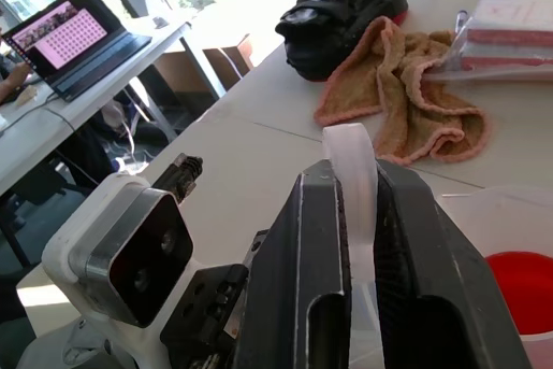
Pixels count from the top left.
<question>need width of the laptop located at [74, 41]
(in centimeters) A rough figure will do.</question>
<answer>33 centimeters.</answer>
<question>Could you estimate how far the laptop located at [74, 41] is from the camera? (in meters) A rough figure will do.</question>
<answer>1.43 meters.</answer>
